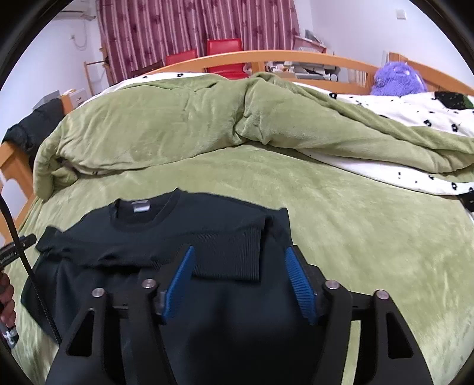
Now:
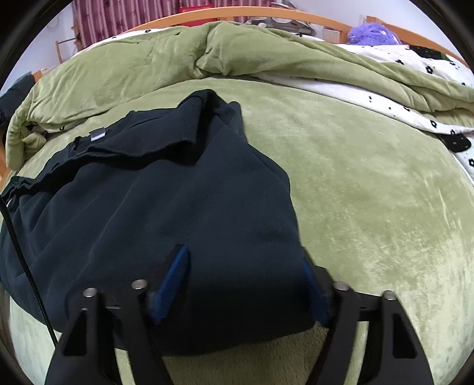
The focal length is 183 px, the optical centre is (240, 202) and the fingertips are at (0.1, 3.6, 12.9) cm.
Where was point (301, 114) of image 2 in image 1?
[339, 212]
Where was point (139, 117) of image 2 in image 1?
[187, 200]
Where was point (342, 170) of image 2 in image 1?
[365, 280]
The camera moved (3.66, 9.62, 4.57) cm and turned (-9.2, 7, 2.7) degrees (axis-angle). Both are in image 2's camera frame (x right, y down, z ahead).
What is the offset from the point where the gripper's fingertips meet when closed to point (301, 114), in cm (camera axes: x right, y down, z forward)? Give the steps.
Match in image 1: (339, 212)
Lens distortion: too large to triangulate
Depth by eye: about 24.0 cm
Right of the camera: about 9.0 cm
Down from the camera: about -13.1 cm
Offset = (right, down, depth) - fingertips = (9.0, -13.1, 24.0) - (0.1, 3.6, 12.9) = (8.9, -16.7, 11.1) cm
Would closing now pinch that exact spot? no
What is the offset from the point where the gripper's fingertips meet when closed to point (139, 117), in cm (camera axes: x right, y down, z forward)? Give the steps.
Match in image 1: (187, 200)
Lens distortion: too large to triangulate
Depth by eye: about 23.2 cm
Right of the camera: about -15.7 cm
Down from the camera: about -13.2 cm
Offset = (right, down, depth) - fingertips = (-15.7, -13.2, 23.2) - (0.1, 3.6, 12.9) = (-15.8, -16.8, 10.3) cm
Would closing now pinch that exact spot? no
